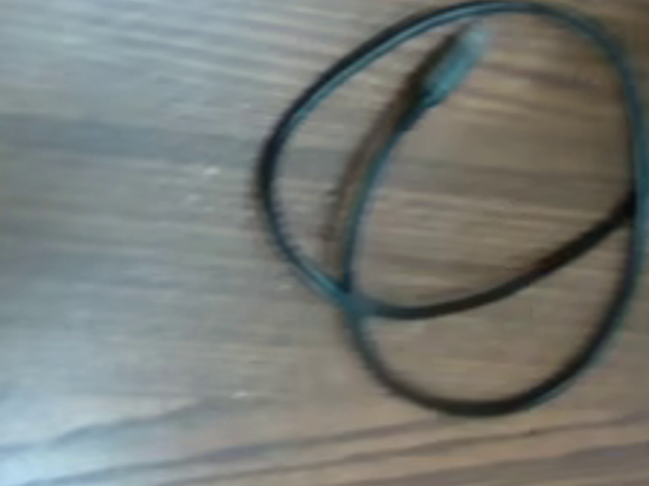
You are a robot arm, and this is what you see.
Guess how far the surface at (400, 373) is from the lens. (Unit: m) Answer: 0.35 metres
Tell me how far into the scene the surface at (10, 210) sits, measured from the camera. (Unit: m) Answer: 0.28 metres
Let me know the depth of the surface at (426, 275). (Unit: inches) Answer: 14 inches
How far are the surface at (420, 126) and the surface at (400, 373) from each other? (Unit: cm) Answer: 9 centimetres
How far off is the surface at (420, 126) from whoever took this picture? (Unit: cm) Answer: 33 centimetres
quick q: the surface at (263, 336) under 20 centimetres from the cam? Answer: Nope
